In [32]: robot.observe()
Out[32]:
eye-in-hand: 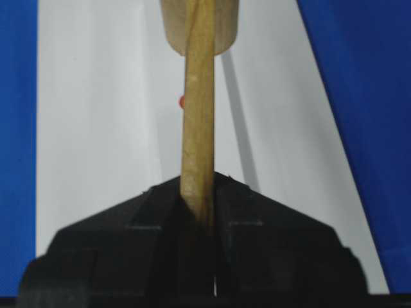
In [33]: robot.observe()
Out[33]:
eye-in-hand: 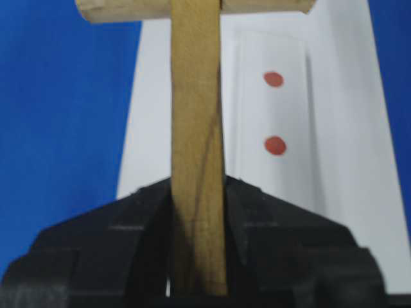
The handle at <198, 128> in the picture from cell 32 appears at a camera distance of 13.2 cm.
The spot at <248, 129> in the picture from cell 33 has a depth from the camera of 31.1 cm.
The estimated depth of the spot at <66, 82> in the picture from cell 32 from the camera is 31.9 cm.
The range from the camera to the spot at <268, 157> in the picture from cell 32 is 30.3 cm.
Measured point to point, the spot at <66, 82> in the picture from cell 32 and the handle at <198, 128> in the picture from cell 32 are 21.9 cm apart.
